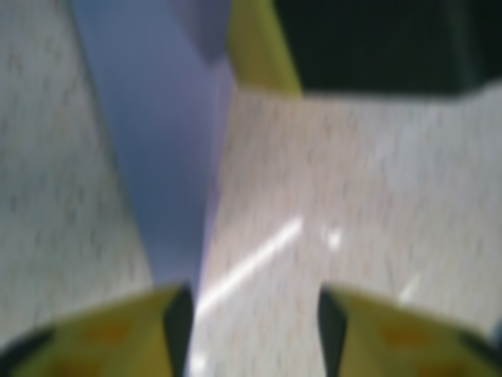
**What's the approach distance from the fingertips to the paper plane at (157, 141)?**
Roughly 62 mm

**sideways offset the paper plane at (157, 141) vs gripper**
Left: 44 mm

